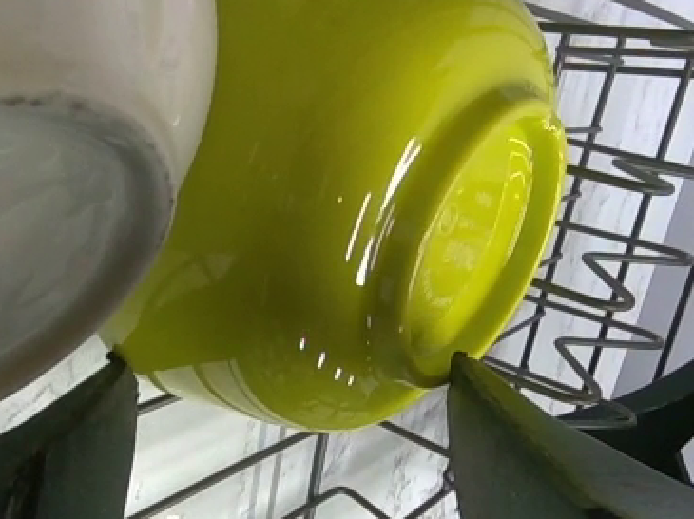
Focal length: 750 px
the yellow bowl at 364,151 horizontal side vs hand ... right
